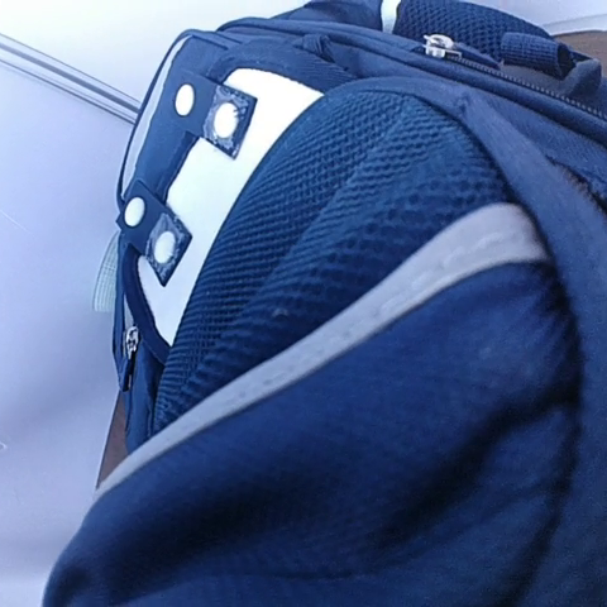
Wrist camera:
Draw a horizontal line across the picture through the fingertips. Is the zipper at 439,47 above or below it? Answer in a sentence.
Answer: The zipper at 439,47 appears above the fingertips in the picture.
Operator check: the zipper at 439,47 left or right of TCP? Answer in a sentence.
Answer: The zipper at 439,47 lies to the gripper's right.
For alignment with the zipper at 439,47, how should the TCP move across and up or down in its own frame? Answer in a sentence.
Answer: In the end effector's frame, pointing the fingers straight at the zipper at 439,47 calls for a shift of 5.5 cm right and 11.5 cm up.
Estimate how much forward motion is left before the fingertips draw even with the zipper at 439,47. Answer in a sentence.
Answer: The zipper at 439,47 lies ahead of the gripper tips, along the gripper axis, by 6.5 cm.
